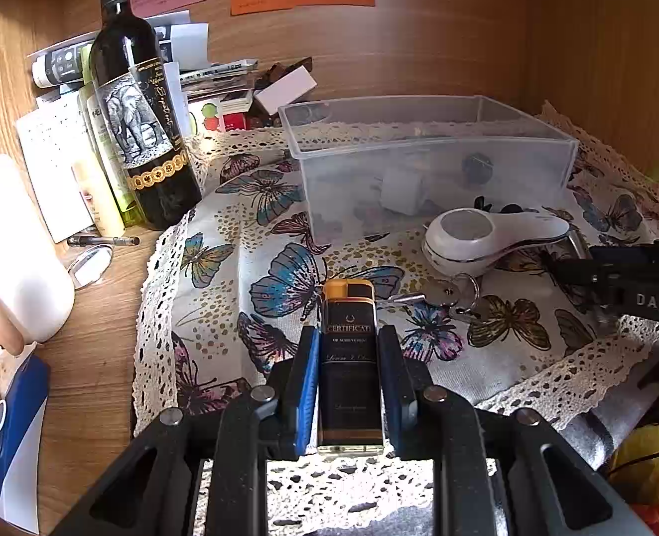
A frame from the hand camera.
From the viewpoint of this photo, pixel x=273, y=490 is 100 millimeters away.
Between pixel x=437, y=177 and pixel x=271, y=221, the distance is 136 millimeters.
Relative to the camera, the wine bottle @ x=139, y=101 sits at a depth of 194 millimeters.
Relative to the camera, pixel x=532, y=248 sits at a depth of 201 millimeters.
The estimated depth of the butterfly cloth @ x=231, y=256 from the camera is 221 millimeters.
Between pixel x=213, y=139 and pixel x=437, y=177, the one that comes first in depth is pixel x=437, y=177.
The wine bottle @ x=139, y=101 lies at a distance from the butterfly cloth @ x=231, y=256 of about 160 millimeters.
